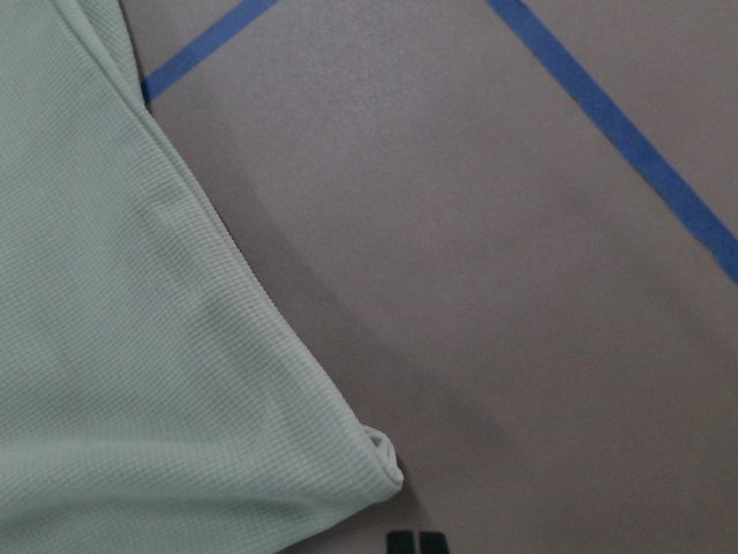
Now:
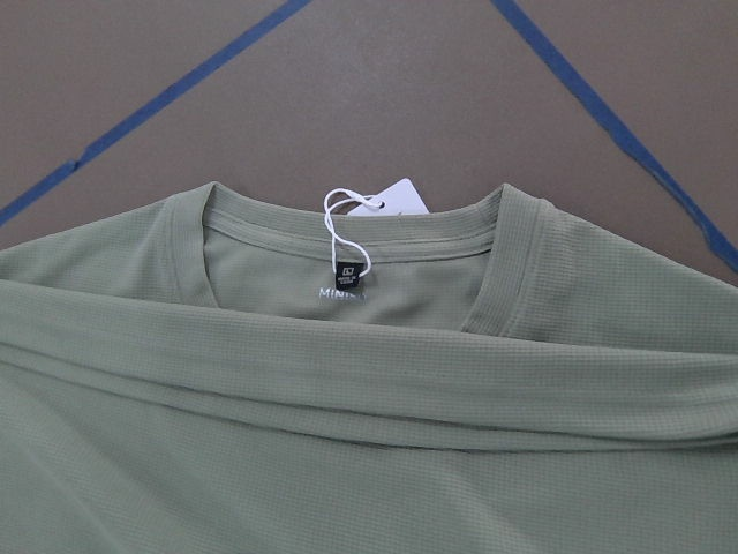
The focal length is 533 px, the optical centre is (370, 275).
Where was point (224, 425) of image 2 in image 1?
out of view
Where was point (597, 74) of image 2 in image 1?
[688, 151]
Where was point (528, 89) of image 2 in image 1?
[579, 175]
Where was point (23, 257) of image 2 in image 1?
out of view
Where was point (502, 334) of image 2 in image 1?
out of view
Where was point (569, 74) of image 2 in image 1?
[642, 151]
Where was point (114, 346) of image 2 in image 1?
out of view
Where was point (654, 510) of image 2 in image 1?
out of view
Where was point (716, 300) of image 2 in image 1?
out of view
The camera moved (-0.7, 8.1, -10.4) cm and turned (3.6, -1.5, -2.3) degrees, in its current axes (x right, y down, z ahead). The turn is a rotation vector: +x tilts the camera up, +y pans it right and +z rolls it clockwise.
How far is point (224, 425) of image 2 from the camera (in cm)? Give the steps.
Match in image 1: out of view, so can't triangulate
Depth by eye ~ 28.1 cm
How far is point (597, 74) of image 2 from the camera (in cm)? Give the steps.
Match in image 1: (688, 151)
Lens distortion: small
Without the rotation = (688, 151) rotated by (-3.6, 1.5, 2.3) degrees = (707, 197)
Shift in y = 197 - 74 = 123 px
Pixels from centre = 197 - 275 = -78 px
Depth = (focal length * move down - pixels from centre * move ahead) / shift = (533 * 8.1 - (-78) * (-10.4)) / 123 = (4317.3 - 811.2) / 123 = 3506.1 / 123 = 28.5 cm
